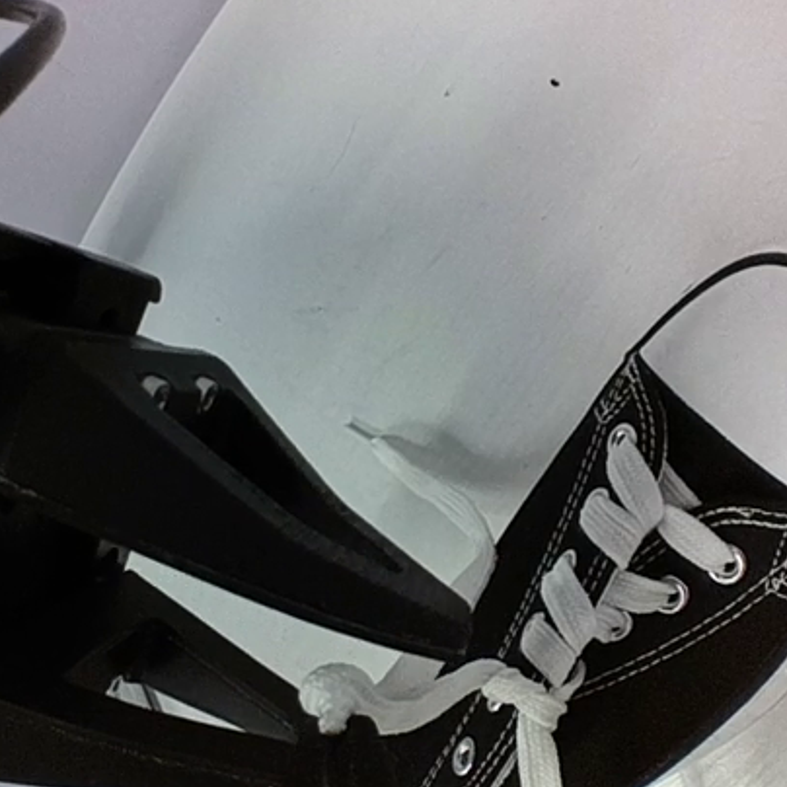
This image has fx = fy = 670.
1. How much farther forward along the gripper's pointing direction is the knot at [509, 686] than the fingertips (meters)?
0.030
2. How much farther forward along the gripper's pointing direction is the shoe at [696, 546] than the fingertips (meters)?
0.045
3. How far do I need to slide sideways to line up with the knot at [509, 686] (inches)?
right by 1.3
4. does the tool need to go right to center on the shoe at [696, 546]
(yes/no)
yes
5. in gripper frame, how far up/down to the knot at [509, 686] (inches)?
down by 1.1
